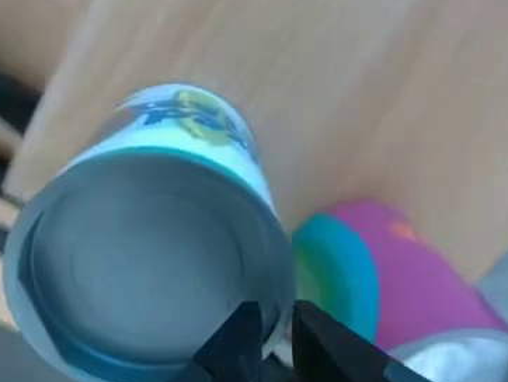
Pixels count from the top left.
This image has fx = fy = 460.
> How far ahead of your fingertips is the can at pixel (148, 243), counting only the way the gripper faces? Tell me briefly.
About 0.4 inches.
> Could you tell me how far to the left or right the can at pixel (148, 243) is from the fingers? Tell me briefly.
Just about 1.2 inches left.
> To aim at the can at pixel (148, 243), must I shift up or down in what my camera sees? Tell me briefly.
Up.
